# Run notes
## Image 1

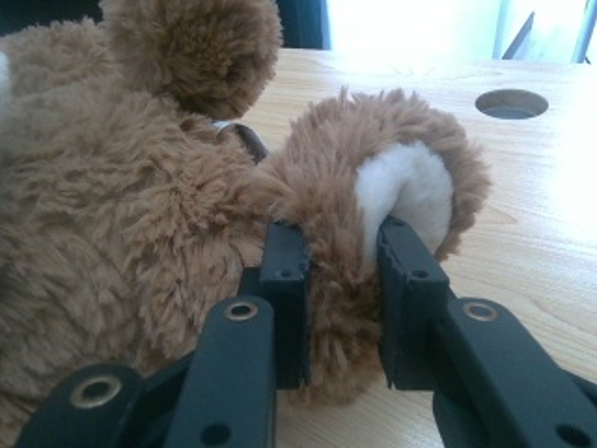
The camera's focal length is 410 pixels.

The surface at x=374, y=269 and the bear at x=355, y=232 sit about 0.9 cm from each other.
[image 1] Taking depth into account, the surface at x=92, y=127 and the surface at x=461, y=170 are 9.8 cm apart.
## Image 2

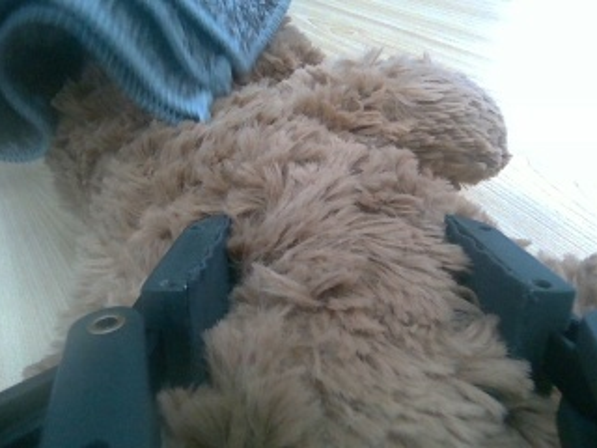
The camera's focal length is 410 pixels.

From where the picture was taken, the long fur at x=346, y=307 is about 8.0 cm away.
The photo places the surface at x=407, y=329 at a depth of 7.9 cm.
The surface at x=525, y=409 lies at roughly 7.1 cm from the camera.
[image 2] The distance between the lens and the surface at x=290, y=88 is 14.4 cm.
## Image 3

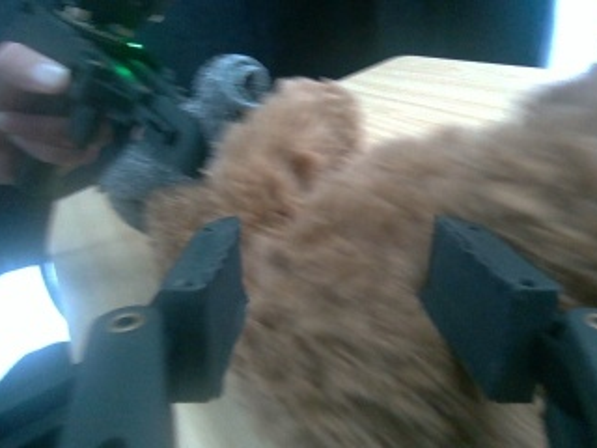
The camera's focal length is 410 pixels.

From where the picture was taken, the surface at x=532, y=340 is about 6.7 cm away.
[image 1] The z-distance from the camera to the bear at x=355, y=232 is 8.9 cm.
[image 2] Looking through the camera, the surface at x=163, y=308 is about 7.0 cm away.
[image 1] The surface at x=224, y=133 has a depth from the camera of 12.9 cm.
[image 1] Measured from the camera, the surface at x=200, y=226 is 9.4 cm away.
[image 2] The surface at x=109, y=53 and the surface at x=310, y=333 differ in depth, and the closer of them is the surface at x=310, y=333.
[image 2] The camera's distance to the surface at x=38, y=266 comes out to 22.4 cm.
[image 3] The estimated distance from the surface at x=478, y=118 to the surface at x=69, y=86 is 38.7 cm.
